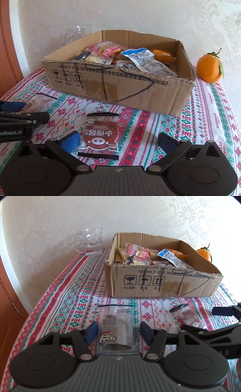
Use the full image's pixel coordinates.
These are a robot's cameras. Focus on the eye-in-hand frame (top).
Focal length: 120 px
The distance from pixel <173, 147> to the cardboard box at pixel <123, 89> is 98 millimeters.
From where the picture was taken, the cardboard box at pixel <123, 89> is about 163 millimeters away.
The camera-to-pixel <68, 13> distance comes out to 394 millimeters.
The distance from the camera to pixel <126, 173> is 51 millimeters.
